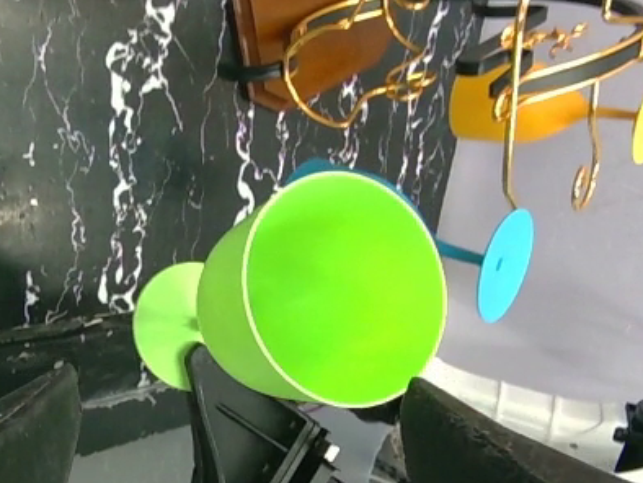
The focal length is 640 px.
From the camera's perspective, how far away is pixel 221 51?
0.545 meters

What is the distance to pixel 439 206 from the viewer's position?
90.2cm

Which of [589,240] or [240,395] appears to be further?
[589,240]

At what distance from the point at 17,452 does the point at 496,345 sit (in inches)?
34.10

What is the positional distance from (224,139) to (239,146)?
20 mm

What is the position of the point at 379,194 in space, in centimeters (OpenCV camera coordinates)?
(2.0, -1.7, 24.1)

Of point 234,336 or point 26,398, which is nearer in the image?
point 26,398

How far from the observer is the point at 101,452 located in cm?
55.1

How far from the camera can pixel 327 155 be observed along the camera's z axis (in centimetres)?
68.7

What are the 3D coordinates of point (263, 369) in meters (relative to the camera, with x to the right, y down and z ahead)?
(-0.020, 0.044, 0.215)

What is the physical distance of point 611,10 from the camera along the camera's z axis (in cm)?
46.8

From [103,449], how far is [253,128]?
32.5 centimetres

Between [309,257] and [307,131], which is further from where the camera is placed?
[307,131]

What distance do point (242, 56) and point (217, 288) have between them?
373 mm

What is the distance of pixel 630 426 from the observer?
55.9 centimetres

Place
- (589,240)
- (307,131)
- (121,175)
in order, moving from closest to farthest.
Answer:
(121,175) < (307,131) < (589,240)

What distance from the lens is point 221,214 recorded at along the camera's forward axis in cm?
59.2

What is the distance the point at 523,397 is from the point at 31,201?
0.462m

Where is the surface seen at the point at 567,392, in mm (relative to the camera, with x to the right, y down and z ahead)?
(314, 195, 847)

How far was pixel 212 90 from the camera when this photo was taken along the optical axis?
1.800 ft

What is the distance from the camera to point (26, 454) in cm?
10.4

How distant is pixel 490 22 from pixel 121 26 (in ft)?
1.807

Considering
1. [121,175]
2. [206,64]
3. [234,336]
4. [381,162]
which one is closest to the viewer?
[234,336]
